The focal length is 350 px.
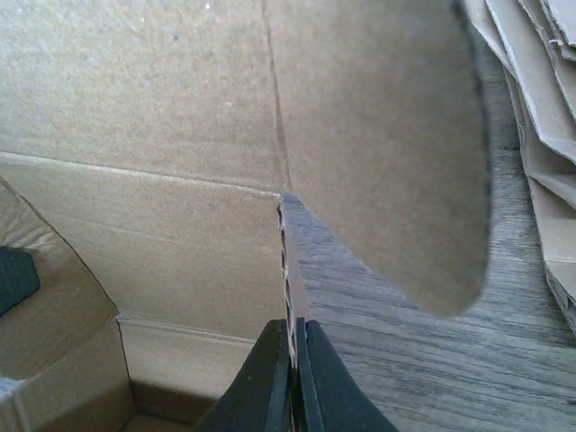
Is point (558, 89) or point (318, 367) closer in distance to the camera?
point (318, 367)

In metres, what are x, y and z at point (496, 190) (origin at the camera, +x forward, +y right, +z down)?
(0.223, 0.135, -0.016)

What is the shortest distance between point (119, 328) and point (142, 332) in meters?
0.01

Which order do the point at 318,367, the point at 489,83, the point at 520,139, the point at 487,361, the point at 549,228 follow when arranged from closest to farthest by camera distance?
the point at 318,367 → the point at 487,361 → the point at 549,228 → the point at 520,139 → the point at 489,83

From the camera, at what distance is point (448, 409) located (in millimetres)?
163

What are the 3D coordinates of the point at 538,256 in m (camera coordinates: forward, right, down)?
(0.193, 0.140, 0.022)

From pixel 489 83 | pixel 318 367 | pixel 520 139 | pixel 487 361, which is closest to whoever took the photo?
pixel 318 367

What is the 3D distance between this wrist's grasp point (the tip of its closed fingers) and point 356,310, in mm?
115

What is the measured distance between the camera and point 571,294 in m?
0.16

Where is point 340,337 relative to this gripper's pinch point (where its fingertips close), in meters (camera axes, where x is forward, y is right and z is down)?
(0.100, 0.029, 0.033)

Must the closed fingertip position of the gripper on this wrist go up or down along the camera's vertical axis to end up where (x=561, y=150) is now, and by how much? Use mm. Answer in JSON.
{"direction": "up", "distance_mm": 67}

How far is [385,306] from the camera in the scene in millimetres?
199

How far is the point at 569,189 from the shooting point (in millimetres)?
176

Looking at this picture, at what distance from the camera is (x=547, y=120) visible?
0.640 feet

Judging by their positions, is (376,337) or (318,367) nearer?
(318,367)

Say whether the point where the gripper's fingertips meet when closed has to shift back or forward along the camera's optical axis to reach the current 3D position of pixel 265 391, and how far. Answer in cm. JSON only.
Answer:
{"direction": "back", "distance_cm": 3.5}

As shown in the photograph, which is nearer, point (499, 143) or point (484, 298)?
point (484, 298)

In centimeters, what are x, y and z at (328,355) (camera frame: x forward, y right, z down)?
(7.2, 0.9, 2.9)

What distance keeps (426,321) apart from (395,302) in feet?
0.06

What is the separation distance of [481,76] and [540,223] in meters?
0.15

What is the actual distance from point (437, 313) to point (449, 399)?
41mm

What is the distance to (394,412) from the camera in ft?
0.55

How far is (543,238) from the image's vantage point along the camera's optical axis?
0.618ft

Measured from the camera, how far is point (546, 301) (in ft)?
0.59

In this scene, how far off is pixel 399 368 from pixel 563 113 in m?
0.17

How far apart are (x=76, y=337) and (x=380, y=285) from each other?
15.6 centimetres

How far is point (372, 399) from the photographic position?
174mm
